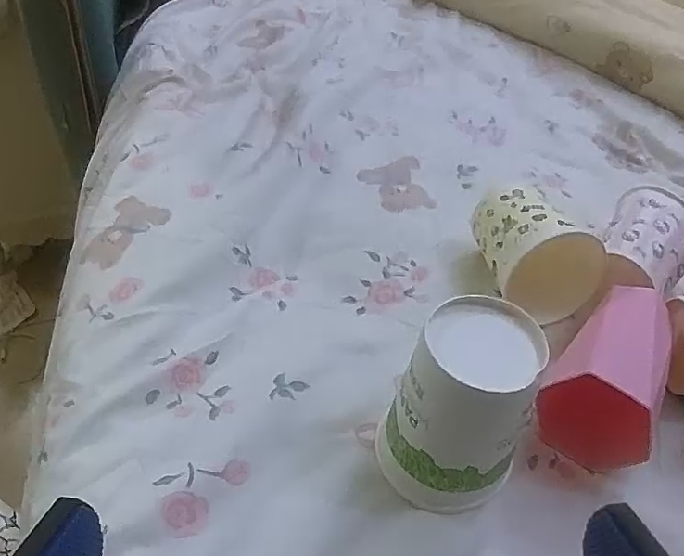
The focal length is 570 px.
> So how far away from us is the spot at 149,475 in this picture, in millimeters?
233 mm
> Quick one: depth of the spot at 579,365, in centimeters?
25.5 cm
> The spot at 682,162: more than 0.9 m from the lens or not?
No
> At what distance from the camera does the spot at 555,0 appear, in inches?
23.5 in
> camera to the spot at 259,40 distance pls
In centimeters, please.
57.7 cm
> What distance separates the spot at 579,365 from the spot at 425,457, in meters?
0.089 m
